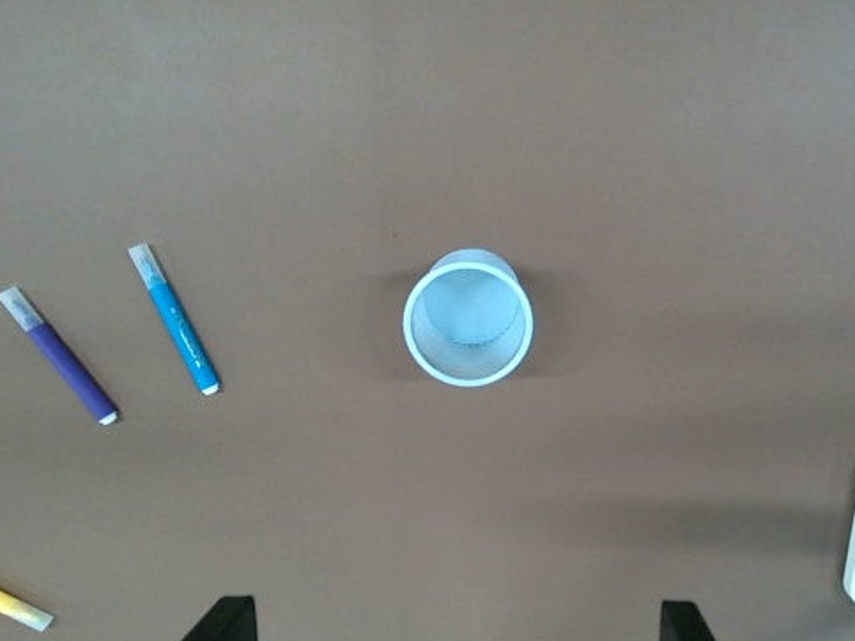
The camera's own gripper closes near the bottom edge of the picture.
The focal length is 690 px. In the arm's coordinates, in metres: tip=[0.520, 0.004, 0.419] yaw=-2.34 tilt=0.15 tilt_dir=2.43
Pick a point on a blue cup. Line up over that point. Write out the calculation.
Blue cup: pixel (468, 321)
Going straight down, the gripper lands at: (489, 305)
Error right in the picture ≈ -0.018 m
Error up in the picture ≈ -0.013 m
Picture right, in the arm's axes = (cos(yaw), sin(yaw)) = (cos(-2.34), sin(-2.34)) = (-0.696, -0.718)
Picture up, in the arm's axes = (-sin(yaw), cos(yaw)) = (0.718, -0.696)
Move = error right × picture right + error up × picture up = -0.018 × (-0.696, -0.718) + (-0.013) × (0.718, -0.696) = (0.003, 0.022) m
New position = tip + move = (0.520, 0.004) + (0.003, 0.022) = (0.523, 0.026) m
Distance to move = √(0.003² + 0.022²) = 0.022 m
Lined up before moving (within 0.02 m)? 0.022 ≥ 0.02, so no
